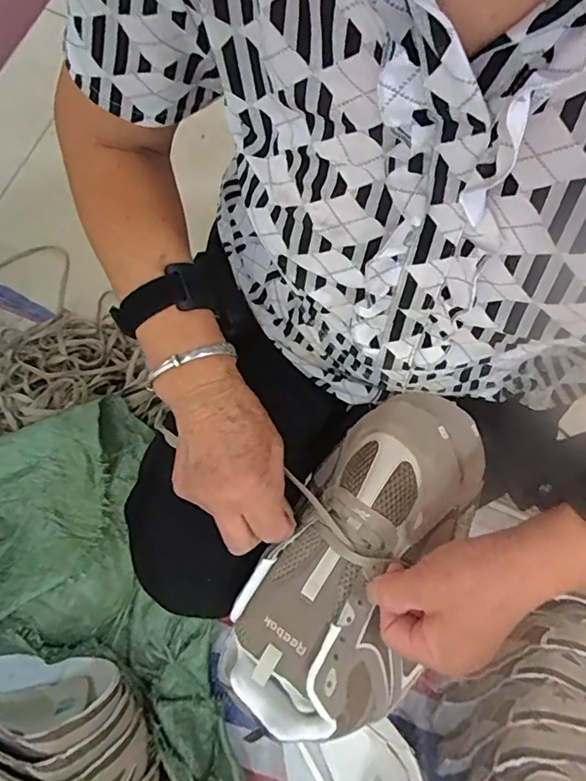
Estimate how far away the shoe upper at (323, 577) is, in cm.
38.3
